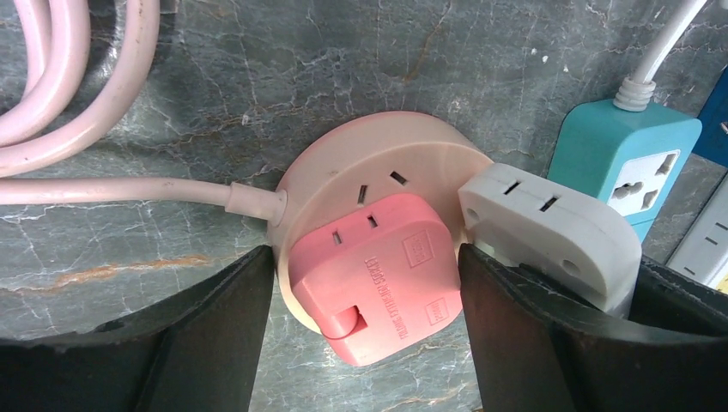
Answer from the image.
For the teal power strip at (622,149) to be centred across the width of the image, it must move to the left.
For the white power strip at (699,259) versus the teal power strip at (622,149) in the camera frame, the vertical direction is down.
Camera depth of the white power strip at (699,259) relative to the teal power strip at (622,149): farther.
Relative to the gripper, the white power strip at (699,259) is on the right.
